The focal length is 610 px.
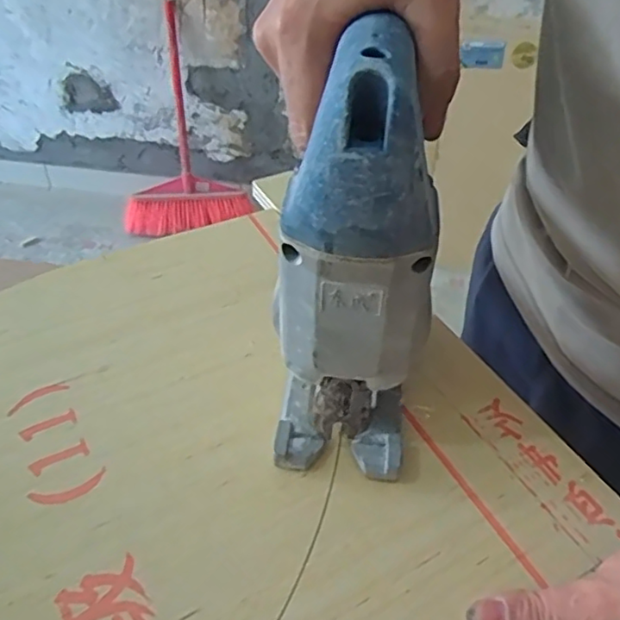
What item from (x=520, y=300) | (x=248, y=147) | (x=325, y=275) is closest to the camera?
(x=325, y=275)

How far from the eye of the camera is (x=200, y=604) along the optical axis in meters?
0.277

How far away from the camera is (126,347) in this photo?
38.6 cm

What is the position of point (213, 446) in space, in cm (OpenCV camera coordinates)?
(-5.3, 7.5, 33.7)

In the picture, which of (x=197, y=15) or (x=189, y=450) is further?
(x=197, y=15)

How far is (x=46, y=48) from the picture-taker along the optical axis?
60.86 inches

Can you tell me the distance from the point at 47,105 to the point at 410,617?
66.92 inches

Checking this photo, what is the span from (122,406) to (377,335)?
0.167 meters

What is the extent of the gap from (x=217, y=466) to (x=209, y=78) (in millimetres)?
1416

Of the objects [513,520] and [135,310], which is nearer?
[513,520]

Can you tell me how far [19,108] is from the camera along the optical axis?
165.7 cm

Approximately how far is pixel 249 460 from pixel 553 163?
22.3 centimetres

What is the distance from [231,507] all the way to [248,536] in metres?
0.018

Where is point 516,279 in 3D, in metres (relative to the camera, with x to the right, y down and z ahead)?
(0.161, -0.024, 0.474)

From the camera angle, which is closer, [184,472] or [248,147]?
[184,472]

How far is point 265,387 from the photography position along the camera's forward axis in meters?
0.366

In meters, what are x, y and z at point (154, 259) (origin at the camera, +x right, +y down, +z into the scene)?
(-0.113, -0.036, 0.448)

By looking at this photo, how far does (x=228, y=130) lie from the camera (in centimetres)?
164.9

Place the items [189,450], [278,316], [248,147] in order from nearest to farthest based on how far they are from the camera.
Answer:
1. [278,316]
2. [189,450]
3. [248,147]

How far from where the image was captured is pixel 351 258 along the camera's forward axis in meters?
0.242

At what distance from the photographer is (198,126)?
64.87 inches

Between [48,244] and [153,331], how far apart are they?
1.402m

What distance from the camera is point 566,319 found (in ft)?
1.379
